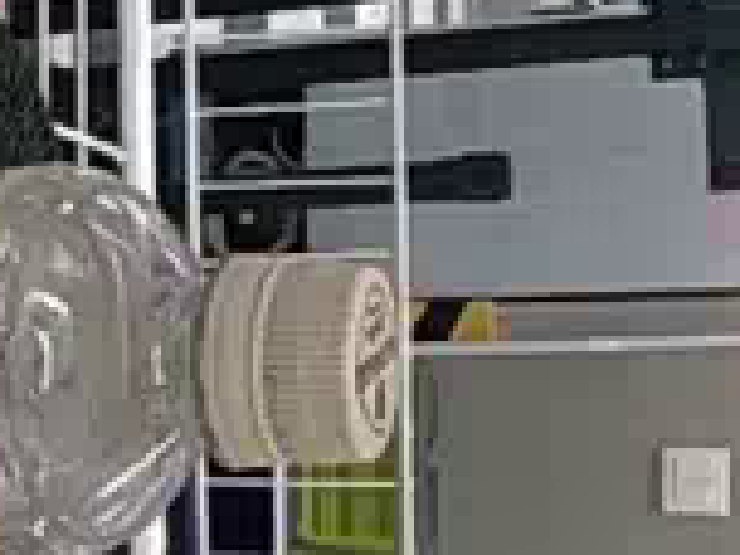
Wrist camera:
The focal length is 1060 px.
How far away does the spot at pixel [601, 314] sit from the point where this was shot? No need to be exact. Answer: approximately 199 cm
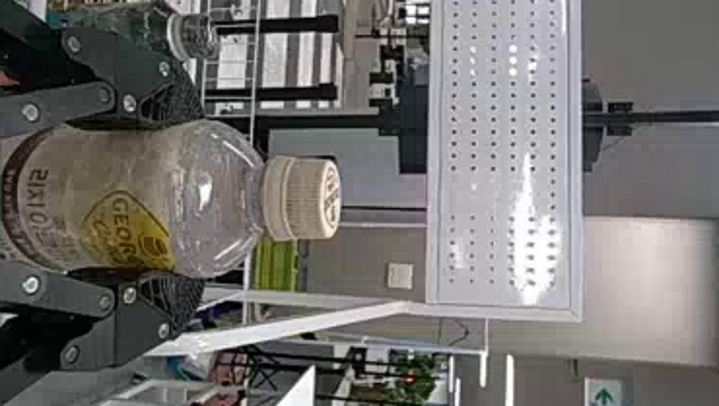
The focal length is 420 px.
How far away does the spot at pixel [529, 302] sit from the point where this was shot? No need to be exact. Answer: approximately 53 cm
